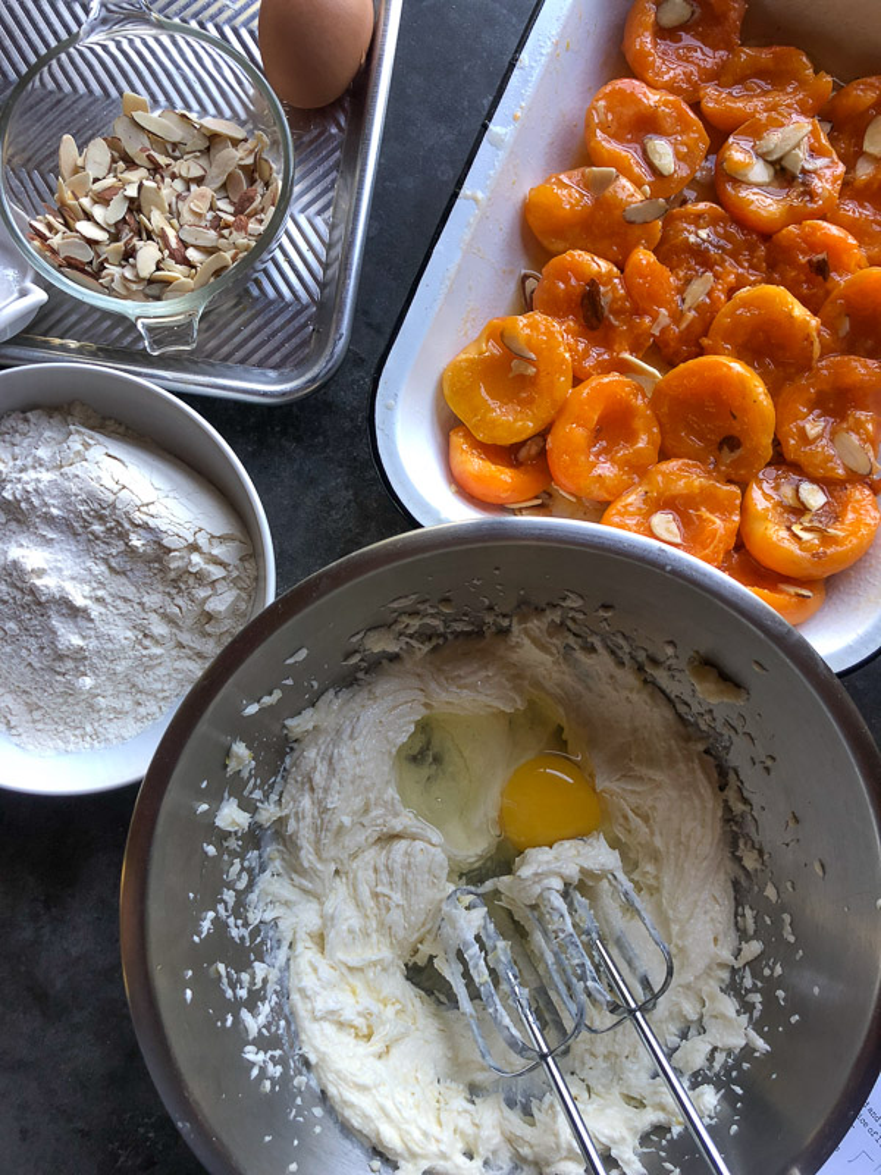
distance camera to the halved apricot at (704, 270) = 43.6 centimetres
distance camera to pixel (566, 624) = 39.8 centimetres
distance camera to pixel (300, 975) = 39.4 centimetres
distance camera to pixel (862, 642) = 40.0 centimetres
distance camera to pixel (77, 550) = 39.7 centimetres
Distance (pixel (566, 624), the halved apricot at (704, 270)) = 13.6 centimetres
